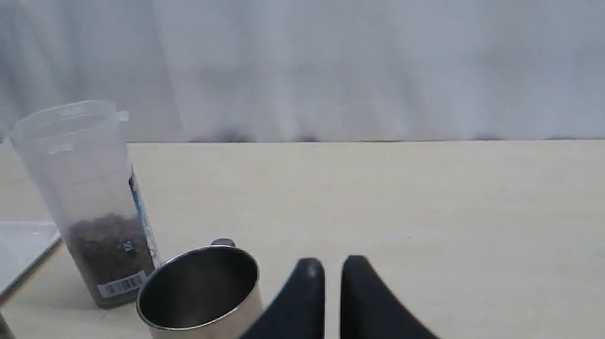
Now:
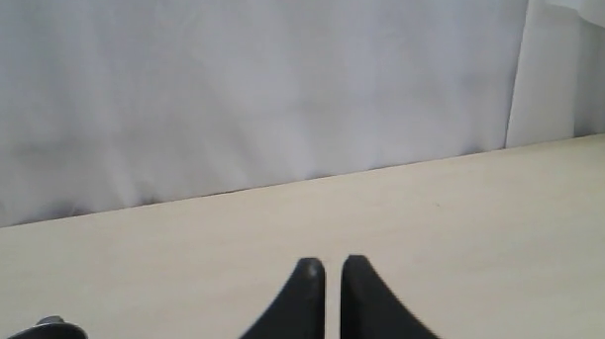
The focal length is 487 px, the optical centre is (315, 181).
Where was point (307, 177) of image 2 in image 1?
[472, 138]
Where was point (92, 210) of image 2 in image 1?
[255, 139]
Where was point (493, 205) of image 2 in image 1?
out of view
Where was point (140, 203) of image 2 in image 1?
[299, 139]
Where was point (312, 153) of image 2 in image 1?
[483, 113]
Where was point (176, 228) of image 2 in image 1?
[331, 171]
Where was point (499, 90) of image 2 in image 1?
out of view
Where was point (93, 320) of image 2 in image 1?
[252, 246]
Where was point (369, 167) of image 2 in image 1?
[547, 137]
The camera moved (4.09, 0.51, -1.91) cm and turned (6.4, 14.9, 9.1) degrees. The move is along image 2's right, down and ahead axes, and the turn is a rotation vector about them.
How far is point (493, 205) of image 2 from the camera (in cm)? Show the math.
Match in image 1: out of view, so can't triangulate
Estimated depth: about 59.0 cm
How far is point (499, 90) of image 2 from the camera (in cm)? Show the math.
Match in image 1: out of view, so can't triangulate
Estimated depth: about 69.8 cm
